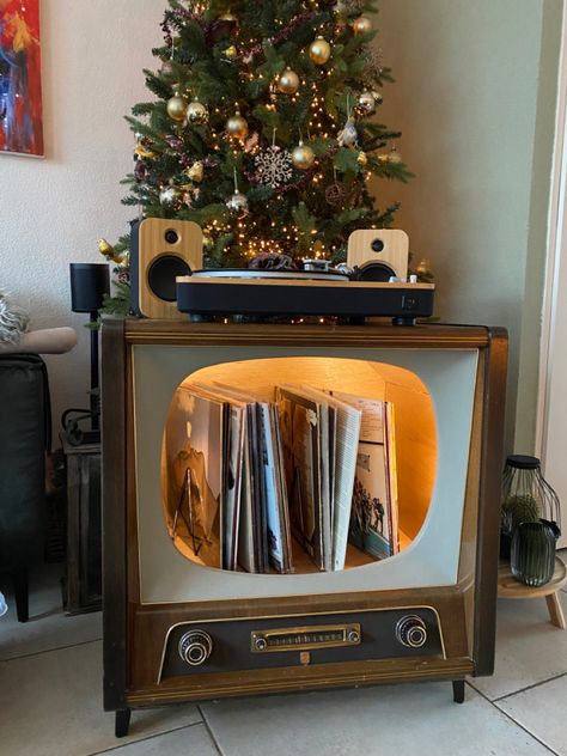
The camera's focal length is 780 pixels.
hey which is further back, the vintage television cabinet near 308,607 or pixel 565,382 pixel 565,382
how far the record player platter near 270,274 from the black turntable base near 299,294 approx. 0.07 metres
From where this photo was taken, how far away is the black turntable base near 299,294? approx. 1.26 metres
